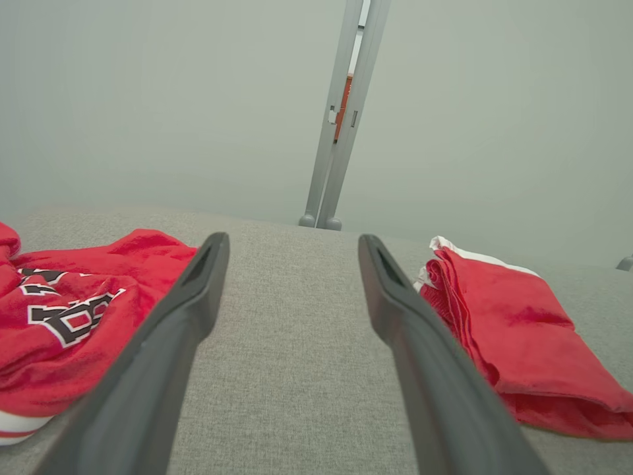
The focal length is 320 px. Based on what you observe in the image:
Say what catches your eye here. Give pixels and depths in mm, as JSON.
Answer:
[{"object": "folded garment", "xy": [527, 343], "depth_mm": 277}]

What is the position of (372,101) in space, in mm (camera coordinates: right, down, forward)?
(120, -296, 698)

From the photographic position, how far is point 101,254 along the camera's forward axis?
0.28 m

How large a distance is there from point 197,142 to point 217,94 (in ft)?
0.37

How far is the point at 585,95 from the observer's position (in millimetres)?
756

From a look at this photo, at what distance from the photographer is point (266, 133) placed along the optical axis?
0.70m

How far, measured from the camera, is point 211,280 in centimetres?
8.2

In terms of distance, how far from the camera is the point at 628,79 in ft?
2.46

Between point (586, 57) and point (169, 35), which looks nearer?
point (169, 35)

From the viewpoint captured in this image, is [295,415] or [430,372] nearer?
[430,372]

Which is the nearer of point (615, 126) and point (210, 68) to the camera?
point (210, 68)

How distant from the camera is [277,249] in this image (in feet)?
1.29

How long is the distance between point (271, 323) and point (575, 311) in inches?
14.63

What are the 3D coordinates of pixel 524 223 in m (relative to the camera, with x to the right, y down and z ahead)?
(0.558, -0.038, 0.914)

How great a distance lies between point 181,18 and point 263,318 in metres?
0.60

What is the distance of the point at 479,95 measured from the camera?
72.4cm

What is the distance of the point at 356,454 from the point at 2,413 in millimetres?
203

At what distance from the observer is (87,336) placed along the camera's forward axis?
190mm
